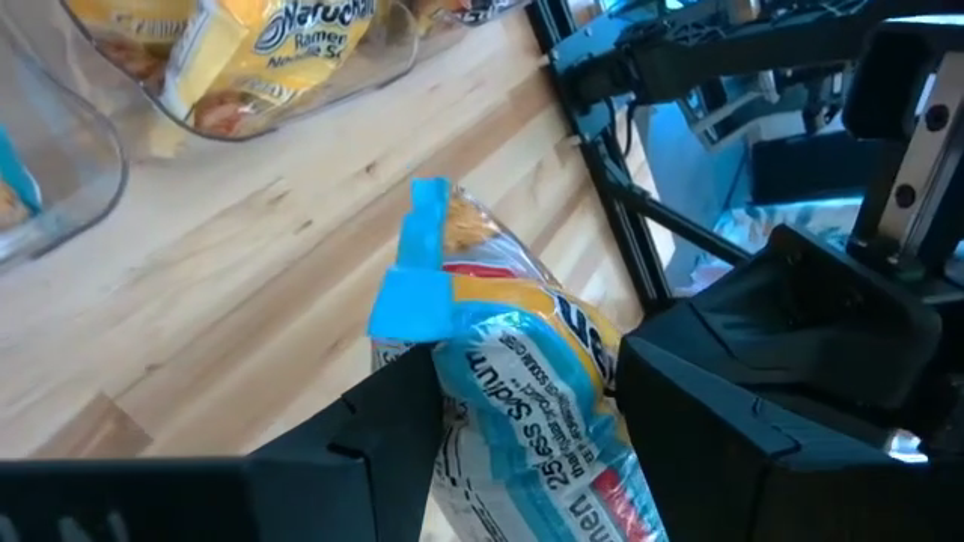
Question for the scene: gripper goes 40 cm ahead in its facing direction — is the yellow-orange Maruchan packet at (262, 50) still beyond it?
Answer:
no
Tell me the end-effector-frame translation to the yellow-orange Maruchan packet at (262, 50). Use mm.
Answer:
119 mm left, 78 mm up, 161 mm forward
